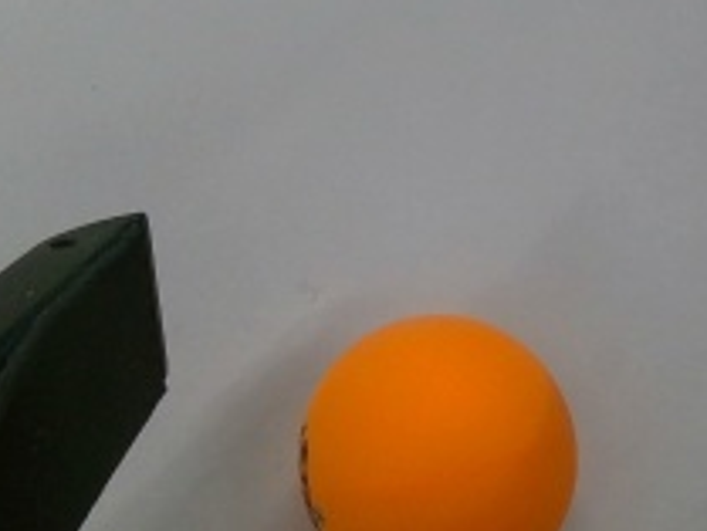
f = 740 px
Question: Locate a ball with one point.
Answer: (x=441, y=458)

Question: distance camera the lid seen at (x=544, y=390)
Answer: I can't spot any lid.

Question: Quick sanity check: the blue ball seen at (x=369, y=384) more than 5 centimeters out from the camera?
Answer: No blue ball in view, so I can't say.

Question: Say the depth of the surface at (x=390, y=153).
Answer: Around 16.3 centimeters.

